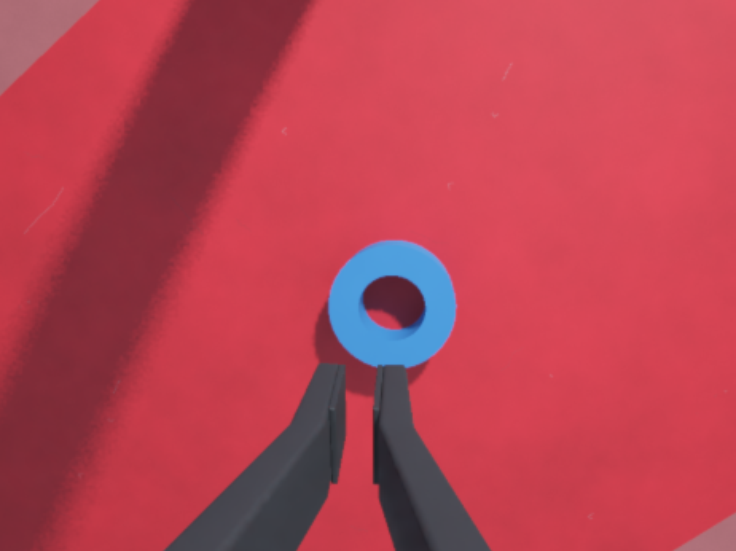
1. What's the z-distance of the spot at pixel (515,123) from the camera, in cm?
Maybe 25.3 cm.
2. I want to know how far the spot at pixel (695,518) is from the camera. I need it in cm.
It's about 27.9 cm away.
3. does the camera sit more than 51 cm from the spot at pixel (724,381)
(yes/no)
No.
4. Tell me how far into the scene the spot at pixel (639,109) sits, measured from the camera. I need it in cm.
Its depth is about 24.5 cm.
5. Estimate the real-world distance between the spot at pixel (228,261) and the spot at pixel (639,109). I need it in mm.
About 212 mm apart.
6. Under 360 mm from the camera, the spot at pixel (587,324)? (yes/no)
Yes.
